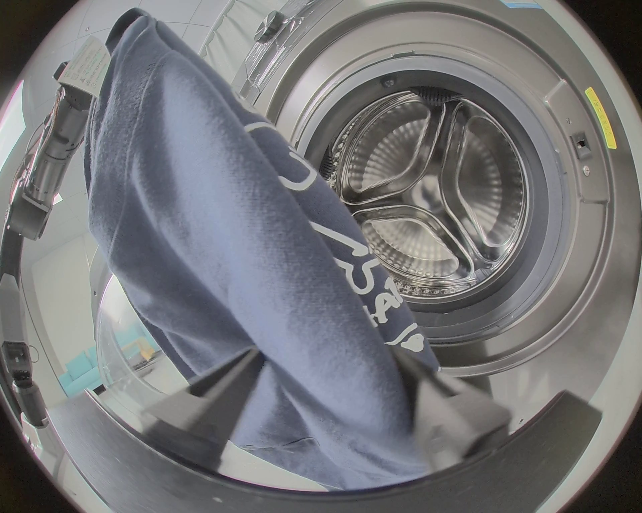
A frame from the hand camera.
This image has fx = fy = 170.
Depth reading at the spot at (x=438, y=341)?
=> I'd say 183 millimetres.
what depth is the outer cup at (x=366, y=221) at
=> I'd need a view that shows the outer cup, and this one doesn't.
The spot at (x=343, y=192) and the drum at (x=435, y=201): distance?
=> ~270 millimetres
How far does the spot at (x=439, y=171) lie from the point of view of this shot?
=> Its depth is about 334 millimetres.
